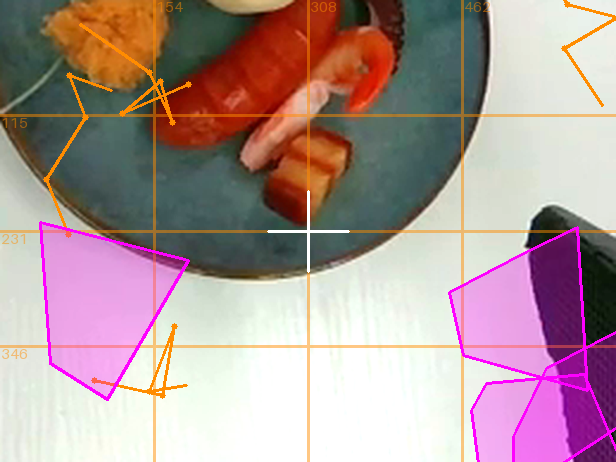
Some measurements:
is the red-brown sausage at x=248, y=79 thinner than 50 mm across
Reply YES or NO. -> YES
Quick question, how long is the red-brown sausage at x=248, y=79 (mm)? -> 89
